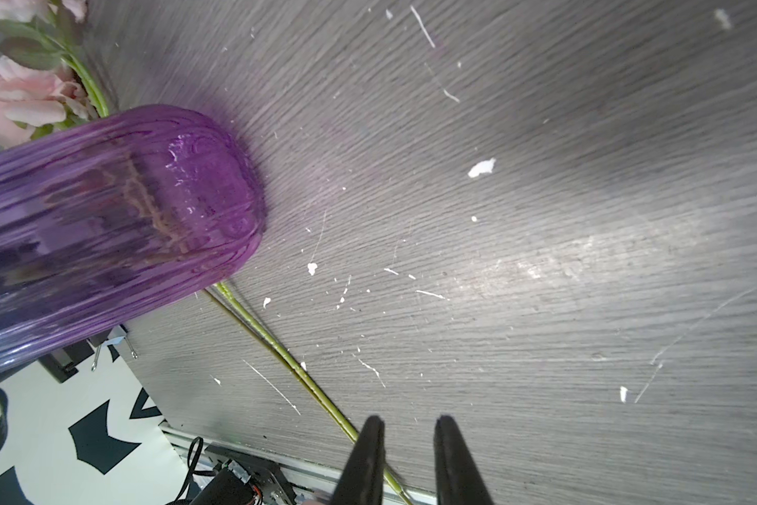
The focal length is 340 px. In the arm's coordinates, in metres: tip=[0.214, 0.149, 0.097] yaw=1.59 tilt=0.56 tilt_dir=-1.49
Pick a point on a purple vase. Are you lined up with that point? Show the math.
Purple vase: at (106, 217)
Spot straight below the gripper: (509, 270)
Error right in the image ≈ -0.180 m
Error up in the image ≈ 0.014 m
Image right, in the arm's axes = (cos(yaw), sin(yaw)) = (cos(1.59), sin(1.59)) = (-0.019, 1.000)
Image up, in the arm's axes = (-sin(yaw), cos(yaw)) = (-1.000, -0.019)
Move = error right · image right + error up · image up = -0.180 · (-0.019, 1.000) + 0.014 · (-1.000, -0.019) = (-0.011, -0.180) m
Goal = tip + move = (0.214, 0.149) + (-0.011, -0.180) = (0.203, -0.031) m
Length of the move = √((-0.011)² + (-0.180)²) = 0.180 m
Lined up (within 0.02 m)? 0.180 ≥ 0.02, so no
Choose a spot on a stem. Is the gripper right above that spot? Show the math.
Stem: at (240, 314)
Spot straight below the gripper: (509, 270)
Error right in the image ≈ -0.227 m
Error up in the image ≈ -0.117 m
Image right, in the arm's axes = (cos(yaw), sin(yaw)) = (cos(1.59), sin(1.59)) = (-0.019, 1.000)
Image up, in the arm's axes = (-sin(yaw), cos(yaw)) = (-1.000, -0.019)
Move = error right · image right + error up · image up = -0.227 · (-0.019, 1.000) + (-0.117) · (-1.000, -0.019) = (0.121, -0.225) m
Goal = tip + move = (0.214, 0.149) + (0.121, -0.225) = (0.335, -0.076) m
Length of the move = √(0.121² + (-0.225)²) = 0.255 m
Lined up (within 0.02 m)? 0.255 ≥ 0.02, so no
